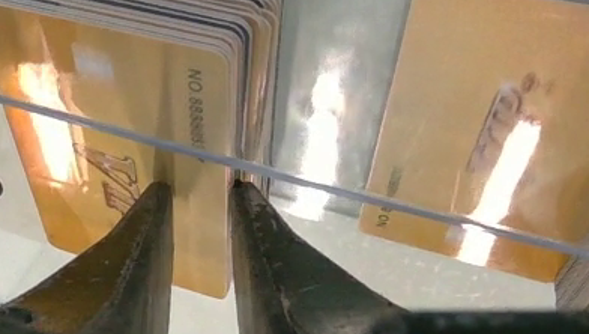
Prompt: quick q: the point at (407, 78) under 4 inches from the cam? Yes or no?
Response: No

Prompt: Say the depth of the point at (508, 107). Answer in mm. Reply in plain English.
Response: The camera sees the point at (508, 107) at a depth of 148 millimetres.

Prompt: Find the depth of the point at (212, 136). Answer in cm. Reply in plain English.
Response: From the lens, the point at (212, 136) is about 12.8 centimetres away.

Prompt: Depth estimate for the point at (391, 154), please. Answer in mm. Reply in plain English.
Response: The estimated depth of the point at (391, 154) from the camera is 169 millimetres.

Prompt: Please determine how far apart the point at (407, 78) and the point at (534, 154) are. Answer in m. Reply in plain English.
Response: The point at (407, 78) and the point at (534, 154) sit about 0.034 metres from each other.

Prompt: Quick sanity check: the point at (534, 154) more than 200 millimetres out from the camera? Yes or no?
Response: No

